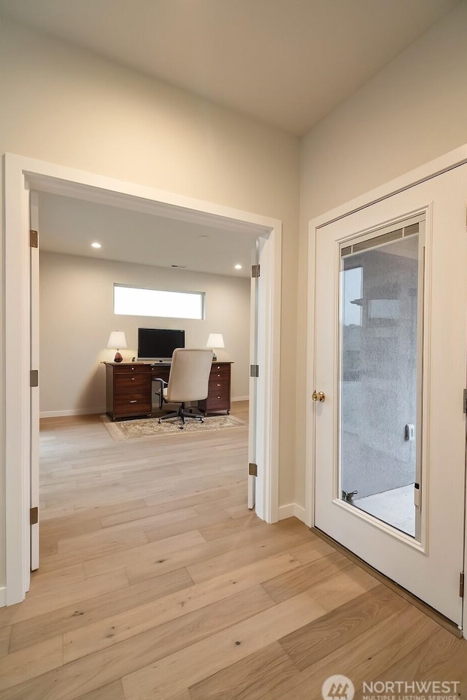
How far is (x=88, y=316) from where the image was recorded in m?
5.52

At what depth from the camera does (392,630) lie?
4.37 ft

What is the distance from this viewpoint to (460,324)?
1.34m

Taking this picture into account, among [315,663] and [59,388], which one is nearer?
[315,663]

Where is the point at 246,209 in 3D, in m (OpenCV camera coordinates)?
(0.08, -0.88, 2.06)

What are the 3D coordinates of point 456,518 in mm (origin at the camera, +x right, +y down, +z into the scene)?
(924, 697, 1343)

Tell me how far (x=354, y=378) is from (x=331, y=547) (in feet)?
3.29

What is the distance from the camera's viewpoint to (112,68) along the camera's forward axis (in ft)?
5.62

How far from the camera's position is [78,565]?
69.0 inches

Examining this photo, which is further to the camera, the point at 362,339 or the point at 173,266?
the point at 173,266

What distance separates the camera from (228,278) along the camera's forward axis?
674 cm

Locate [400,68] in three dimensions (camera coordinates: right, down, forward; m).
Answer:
(0.83, -1.39, 1.63)

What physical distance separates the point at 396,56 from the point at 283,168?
0.78 meters

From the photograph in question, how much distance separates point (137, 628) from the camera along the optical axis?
1.35m

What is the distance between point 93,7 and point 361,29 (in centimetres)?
120

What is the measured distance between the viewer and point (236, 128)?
205 centimetres

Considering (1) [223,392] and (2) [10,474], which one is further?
(1) [223,392]

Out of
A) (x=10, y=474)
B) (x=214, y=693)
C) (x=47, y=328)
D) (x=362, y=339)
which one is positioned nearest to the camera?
(x=214, y=693)

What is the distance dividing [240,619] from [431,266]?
69.1 inches

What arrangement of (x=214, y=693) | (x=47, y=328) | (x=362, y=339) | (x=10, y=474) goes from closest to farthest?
(x=214, y=693) < (x=10, y=474) < (x=362, y=339) < (x=47, y=328)

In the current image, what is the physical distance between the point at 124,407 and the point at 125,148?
4049 mm

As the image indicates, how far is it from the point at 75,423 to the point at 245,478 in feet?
10.4

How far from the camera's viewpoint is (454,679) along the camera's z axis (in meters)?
1.13
